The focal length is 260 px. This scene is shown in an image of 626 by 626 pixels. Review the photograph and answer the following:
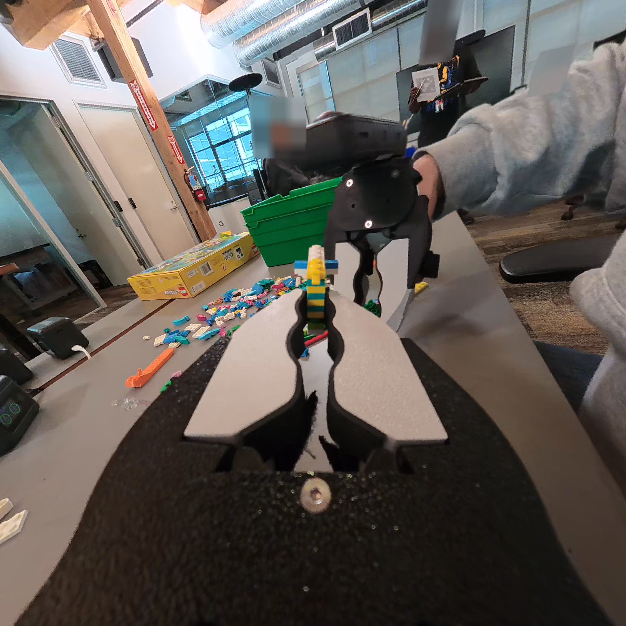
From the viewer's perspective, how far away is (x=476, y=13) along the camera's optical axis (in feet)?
14.078

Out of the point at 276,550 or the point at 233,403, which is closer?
the point at 276,550

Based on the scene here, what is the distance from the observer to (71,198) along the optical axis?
12.550 ft

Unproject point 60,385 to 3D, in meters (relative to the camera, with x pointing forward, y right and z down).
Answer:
(0.369, -0.355, 0.101)

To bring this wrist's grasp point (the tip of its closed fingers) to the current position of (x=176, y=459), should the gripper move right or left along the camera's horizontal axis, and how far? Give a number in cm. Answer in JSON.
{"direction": "left", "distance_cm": 3.1}

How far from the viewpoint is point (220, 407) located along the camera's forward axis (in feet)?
0.230

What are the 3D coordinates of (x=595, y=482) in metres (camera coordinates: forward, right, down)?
(0.128, 0.138, 0.083)

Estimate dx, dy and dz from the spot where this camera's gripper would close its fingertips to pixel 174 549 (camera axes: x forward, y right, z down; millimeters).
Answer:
(-101, -23, 48)

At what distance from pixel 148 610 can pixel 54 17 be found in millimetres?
4820

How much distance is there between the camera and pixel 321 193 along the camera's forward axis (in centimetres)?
47.0

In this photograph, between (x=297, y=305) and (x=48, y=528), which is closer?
(x=297, y=305)

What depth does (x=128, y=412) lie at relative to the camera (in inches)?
10.78

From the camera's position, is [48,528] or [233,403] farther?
[48,528]

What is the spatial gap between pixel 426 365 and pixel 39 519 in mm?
293

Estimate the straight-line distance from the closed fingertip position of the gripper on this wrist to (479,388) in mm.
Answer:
144

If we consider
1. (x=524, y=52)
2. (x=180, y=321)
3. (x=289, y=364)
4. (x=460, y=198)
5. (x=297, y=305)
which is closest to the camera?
(x=289, y=364)

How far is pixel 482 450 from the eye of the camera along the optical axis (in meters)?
0.061

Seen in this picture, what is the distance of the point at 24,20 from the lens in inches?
108.84

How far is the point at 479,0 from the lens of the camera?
13.808 feet

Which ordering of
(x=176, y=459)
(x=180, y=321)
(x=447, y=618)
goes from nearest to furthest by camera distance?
(x=447, y=618) → (x=176, y=459) → (x=180, y=321)

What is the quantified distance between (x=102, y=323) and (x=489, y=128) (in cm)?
72.4

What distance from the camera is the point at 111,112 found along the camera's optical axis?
12.568 feet

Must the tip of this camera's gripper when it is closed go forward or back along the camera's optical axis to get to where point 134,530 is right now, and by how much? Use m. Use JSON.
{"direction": "back", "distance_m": 0.099}

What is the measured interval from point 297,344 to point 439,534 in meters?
0.069

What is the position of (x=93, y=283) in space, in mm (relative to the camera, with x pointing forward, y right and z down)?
(4526, -3784, -514)

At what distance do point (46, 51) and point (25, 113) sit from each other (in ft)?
2.516

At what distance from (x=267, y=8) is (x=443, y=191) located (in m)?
5.133
